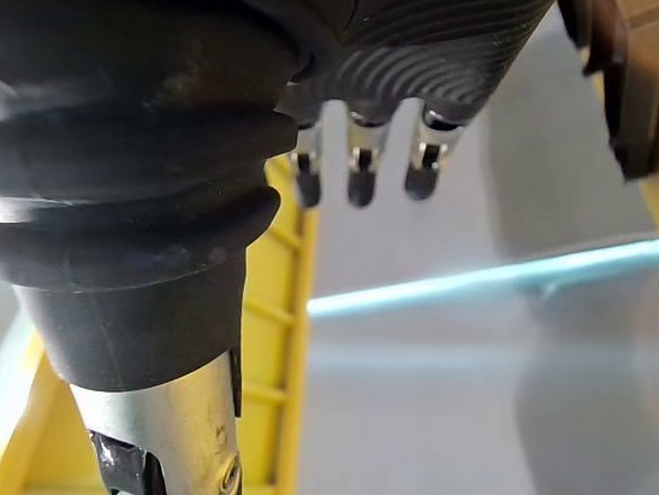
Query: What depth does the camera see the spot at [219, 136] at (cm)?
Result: around 5.2 cm
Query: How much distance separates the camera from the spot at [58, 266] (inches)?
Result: around 2.0 in
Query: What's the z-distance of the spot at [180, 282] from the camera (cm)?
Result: around 6.0 cm
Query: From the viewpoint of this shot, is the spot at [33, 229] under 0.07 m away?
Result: yes
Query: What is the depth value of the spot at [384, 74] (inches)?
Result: around 4.0 in
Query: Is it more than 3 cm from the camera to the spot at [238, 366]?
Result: yes
